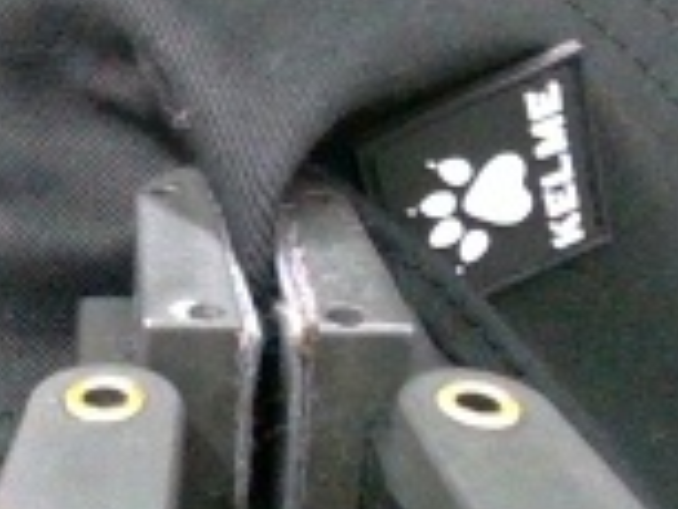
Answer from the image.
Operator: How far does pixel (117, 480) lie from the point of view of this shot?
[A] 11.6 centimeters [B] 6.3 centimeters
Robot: [B]
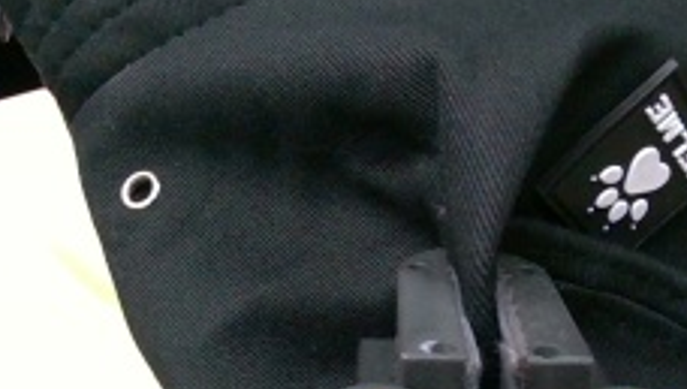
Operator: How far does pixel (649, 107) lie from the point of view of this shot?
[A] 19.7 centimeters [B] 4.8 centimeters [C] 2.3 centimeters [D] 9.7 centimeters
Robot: [D]
